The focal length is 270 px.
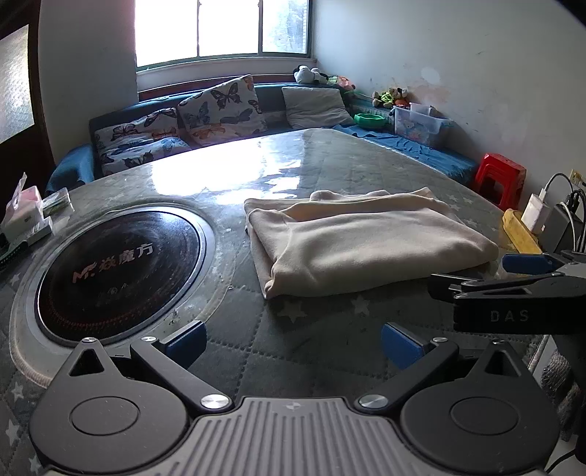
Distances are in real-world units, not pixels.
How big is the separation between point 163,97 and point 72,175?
1.045m

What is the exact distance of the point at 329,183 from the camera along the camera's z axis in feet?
1.382

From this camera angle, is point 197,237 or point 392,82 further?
point 392,82

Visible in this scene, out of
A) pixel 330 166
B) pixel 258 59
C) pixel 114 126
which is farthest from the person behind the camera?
pixel 258 59

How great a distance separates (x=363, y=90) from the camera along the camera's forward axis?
7.671 feet

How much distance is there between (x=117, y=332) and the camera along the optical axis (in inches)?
7.57

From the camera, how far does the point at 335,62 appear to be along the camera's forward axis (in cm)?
245.6

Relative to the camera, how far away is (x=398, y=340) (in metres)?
0.113

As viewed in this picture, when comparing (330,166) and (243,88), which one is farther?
(243,88)

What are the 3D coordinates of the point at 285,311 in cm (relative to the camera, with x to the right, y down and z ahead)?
(-0.8, 4.5, 22.0)

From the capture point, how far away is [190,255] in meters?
0.277

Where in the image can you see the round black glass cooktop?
(117, 271)

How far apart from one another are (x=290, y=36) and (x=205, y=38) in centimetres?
104.1

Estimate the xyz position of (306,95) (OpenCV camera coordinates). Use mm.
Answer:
(101, -1386, 2042)

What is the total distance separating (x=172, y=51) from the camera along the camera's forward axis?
74.86 inches

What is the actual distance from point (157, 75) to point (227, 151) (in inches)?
88.76

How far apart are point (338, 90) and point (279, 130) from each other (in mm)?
814

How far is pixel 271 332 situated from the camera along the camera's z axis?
20.4cm
